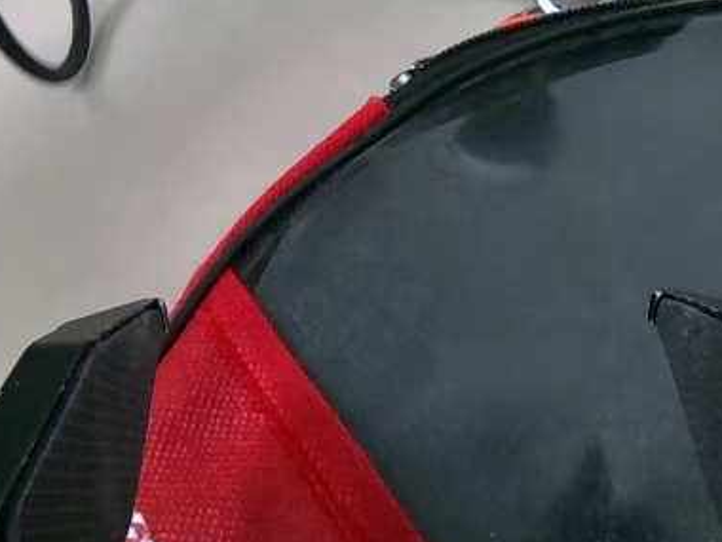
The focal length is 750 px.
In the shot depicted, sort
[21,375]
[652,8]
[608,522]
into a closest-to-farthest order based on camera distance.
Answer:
[21,375] → [608,522] → [652,8]

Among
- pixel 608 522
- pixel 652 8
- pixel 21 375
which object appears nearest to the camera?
pixel 21 375

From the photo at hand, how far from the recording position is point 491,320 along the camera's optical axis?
5.70 inches

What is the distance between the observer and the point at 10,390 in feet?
0.23

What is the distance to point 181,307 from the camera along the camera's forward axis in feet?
0.48

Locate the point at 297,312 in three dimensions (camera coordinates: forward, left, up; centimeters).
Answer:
(14.0, 1.2, -0.8)

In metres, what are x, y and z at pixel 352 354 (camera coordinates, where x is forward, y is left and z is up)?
(0.138, 0.002, -0.015)

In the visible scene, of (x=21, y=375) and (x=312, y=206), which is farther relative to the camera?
(x=312, y=206)

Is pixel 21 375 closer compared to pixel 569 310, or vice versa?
pixel 21 375

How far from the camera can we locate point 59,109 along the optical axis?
198 millimetres

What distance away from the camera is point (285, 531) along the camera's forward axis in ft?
0.40

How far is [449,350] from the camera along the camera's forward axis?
0.14 m

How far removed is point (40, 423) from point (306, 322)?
0.07m

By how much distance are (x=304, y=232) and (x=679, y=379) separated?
0.240 ft

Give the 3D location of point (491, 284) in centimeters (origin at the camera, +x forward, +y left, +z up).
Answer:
(14.8, -2.5, -0.3)

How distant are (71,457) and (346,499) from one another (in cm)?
6.3

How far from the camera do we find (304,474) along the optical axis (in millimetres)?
126

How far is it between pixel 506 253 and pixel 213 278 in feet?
0.19

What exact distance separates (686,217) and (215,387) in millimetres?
102

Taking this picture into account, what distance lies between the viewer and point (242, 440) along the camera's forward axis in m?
0.13

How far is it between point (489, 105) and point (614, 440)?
76 millimetres

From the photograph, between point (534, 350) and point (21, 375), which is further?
point (534, 350)

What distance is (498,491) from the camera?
0.420 ft
